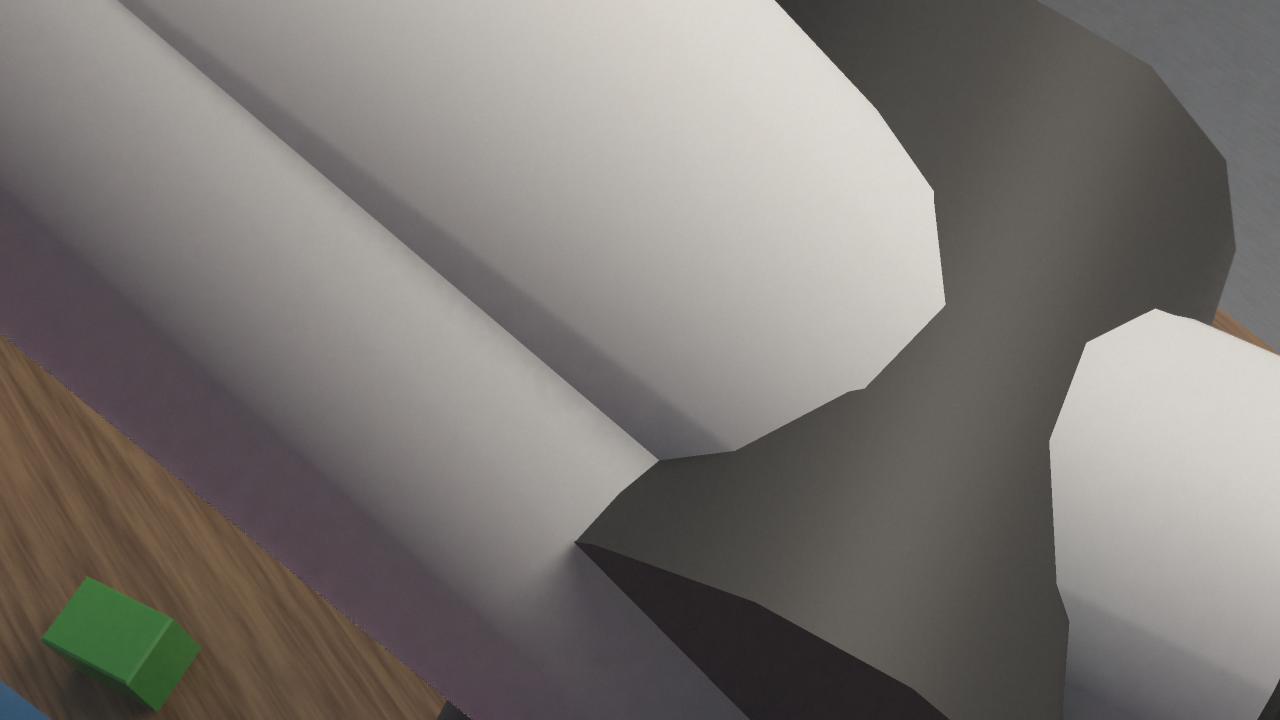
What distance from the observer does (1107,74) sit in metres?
0.233

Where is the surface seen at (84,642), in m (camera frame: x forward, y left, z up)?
(0.479, 0.169, -0.086)

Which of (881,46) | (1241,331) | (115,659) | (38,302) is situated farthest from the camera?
(1241,331)

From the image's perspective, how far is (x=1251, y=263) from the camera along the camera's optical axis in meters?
1.558

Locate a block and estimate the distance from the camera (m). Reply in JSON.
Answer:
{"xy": [121, 643], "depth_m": 0.477}

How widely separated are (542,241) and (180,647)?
1.165 feet

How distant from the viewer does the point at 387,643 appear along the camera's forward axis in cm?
22.5

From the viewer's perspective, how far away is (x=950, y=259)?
0.701 feet

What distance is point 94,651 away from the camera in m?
0.476

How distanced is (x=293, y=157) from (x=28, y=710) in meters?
0.343

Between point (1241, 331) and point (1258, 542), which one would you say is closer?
point (1258, 542)

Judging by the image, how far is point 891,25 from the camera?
23.6 cm

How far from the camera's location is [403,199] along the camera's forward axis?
166mm

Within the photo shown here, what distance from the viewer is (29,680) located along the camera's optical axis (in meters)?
0.502

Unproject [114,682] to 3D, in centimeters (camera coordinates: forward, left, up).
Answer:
(47.9, 16.0, -9.8)

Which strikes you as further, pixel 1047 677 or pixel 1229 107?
pixel 1229 107

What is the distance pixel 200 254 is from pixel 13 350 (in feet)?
1.490

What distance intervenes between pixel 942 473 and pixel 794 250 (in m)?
0.035
